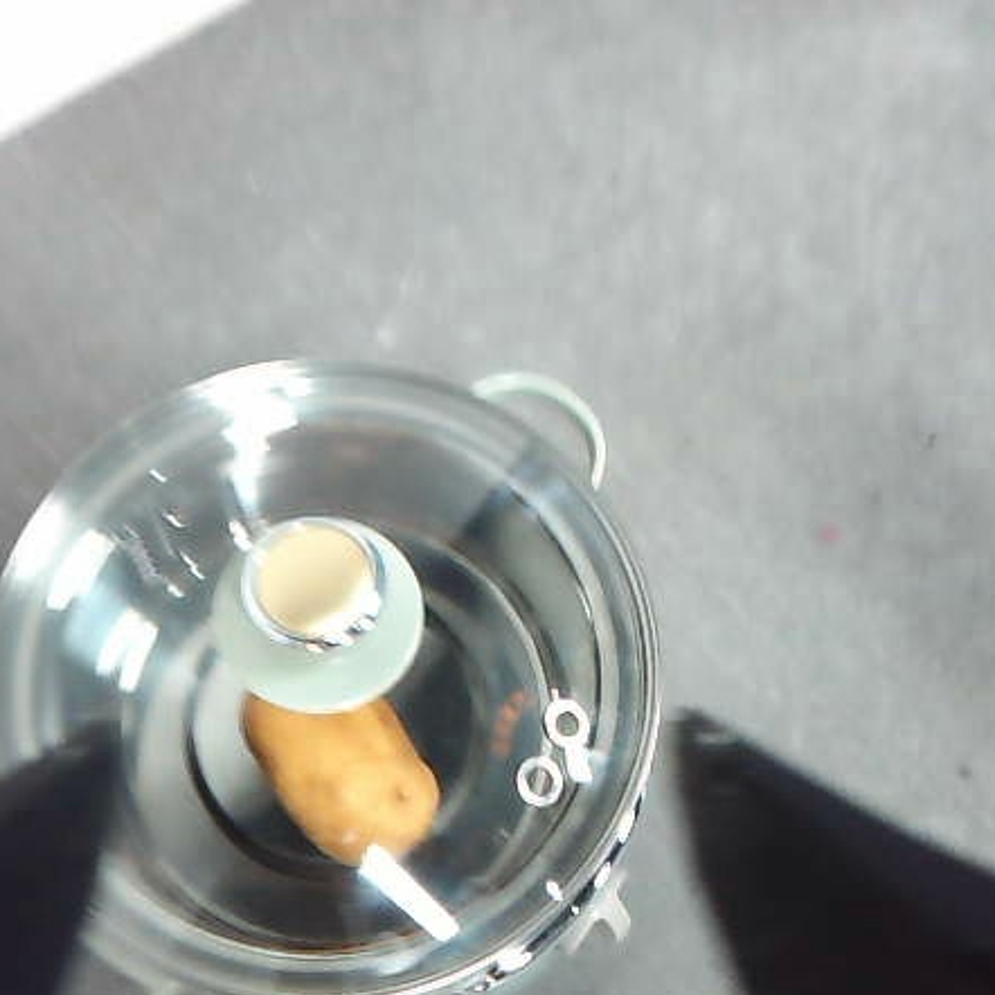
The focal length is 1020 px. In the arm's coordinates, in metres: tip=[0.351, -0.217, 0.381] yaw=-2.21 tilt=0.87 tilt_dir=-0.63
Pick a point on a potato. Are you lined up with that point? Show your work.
Potato: at (338, 777)
Spot straight below the gripper: (409, 993)
Offset right in the image: about -0.026 m
Offset up in the image: about 0.079 m
Image right, in the arm's axes = (cos(yaw), sin(yaw)) = (cos(-2.21), sin(-2.21)) = (-0.597, -0.803)
Image up, in the arm's axes = (-sin(yaw), cos(yaw)) = (0.803, -0.597)
Move = offset right * image right + offset up * image up = -0.026 * (-0.597, -0.803) + 0.079 * (0.803, -0.597) = (0.079, -0.026) m
Goal = tip + move = (0.351, -0.217) + (0.079, -0.026) = (0.430, -0.243) m
Distance to move = sqrt(0.079^2 + (-0.026)^2) = 0.083 m
Lined up (within 0.02 m)? 0.083 >= 0.02, so no
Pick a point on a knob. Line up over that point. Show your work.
Knob: at (311, 608)
Spot straight below the gripper: (409, 993)
Offset right in the image: about -0.030 m
Offset up in the image: about 0.105 m
Image right, in the arm's axes = (cos(yaw), sin(yaw)) = (cos(-2.21), sin(-2.21)) = (-0.597, -0.803)
Image up, in the arm's axes = (-sin(yaw), cos(yaw)) = (0.803, -0.597)
Move = offset right * image right + offset up * image up = -0.030 * (-0.597, -0.803) + 0.105 * (0.803, -0.597) = (0.102, -0.039) m
Goal = tip + move = (0.351, -0.217) + (0.102, -0.039) = (0.453, -0.256) m
Distance to move = sqrt(0.102^2 + (-0.039)^2) = 0.109 m
Lined up to begin with (within 0.02 m)? 0.109 >= 0.02, so no
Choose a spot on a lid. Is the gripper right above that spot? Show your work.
Lid: at (334, 676)
Spot straight below the gripper: (409, 993)
Offset right in the image: about -0.023 m
Offset up in the image: about 0.089 m
Image right, in the arm's axes = (cos(yaw), sin(yaw)) = (cos(-2.21), sin(-2.21)) = (-0.597, -0.803)
Image up, in the arm's axes = (-sin(yaw), cos(yaw)) = (0.803, -0.597)
Move = offset right * image right + offset up * image up = -0.023 * (-0.597, -0.803) + 0.089 * (0.803, -0.597) = (0.085, -0.035) m
Goal = tip + move = (0.351, -0.217) + (0.085, -0.035) = (0.436, -0.252) m
Distance to move = sqrt(0.085^2 + (-0.035)^2) = 0.092 m
Lined up (within 0.02 m)? 0.092 >= 0.02, so no
